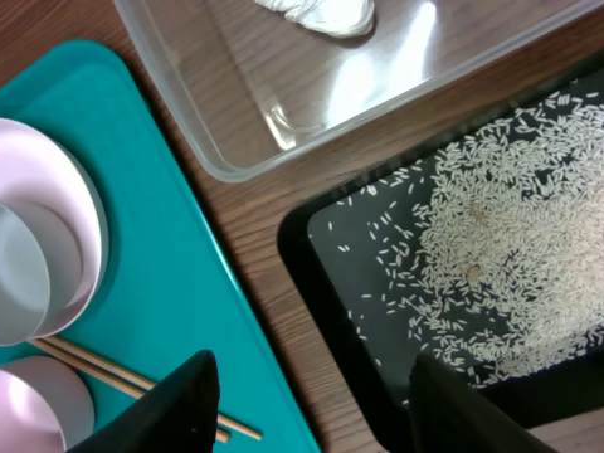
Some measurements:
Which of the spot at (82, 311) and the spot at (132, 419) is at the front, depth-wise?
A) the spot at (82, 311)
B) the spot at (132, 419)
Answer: B) the spot at (132, 419)
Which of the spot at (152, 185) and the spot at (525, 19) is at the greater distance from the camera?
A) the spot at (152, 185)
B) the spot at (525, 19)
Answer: A) the spot at (152, 185)
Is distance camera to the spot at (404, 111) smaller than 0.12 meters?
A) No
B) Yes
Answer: A) No
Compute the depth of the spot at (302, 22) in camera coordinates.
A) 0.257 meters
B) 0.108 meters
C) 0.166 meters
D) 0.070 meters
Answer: A) 0.257 meters
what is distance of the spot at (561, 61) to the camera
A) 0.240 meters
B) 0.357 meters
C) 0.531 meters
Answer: A) 0.240 meters
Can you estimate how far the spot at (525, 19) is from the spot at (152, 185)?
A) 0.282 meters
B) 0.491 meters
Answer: A) 0.282 meters
